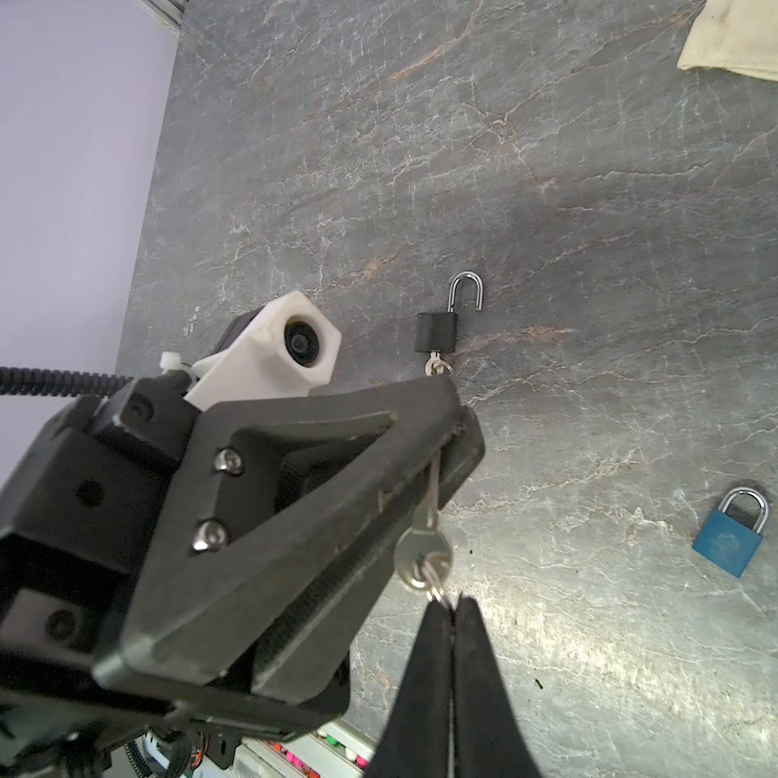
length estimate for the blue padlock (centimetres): 4.3
